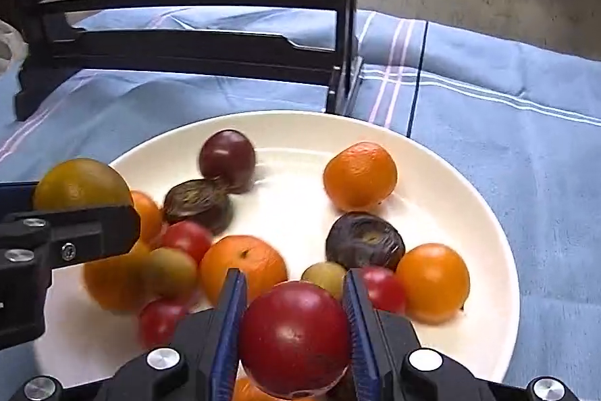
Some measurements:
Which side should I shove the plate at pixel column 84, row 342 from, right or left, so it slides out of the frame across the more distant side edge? left
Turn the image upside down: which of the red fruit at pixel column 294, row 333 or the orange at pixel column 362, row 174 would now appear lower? the orange
